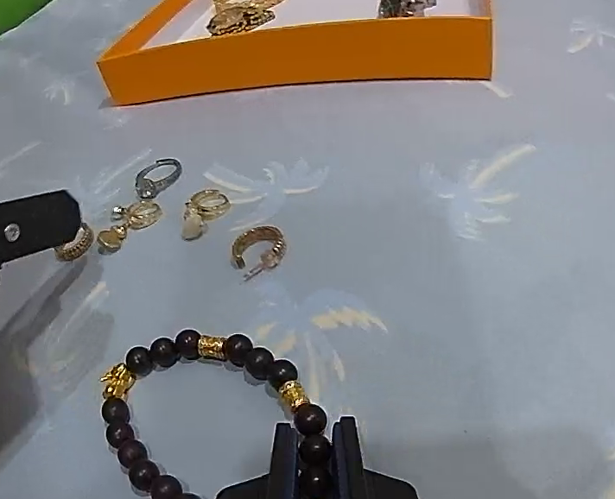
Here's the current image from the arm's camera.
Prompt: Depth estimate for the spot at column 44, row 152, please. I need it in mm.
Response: 275 millimeters.

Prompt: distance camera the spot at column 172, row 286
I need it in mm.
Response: 175 millimeters.

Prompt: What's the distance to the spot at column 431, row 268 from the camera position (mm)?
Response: 157 millimeters.

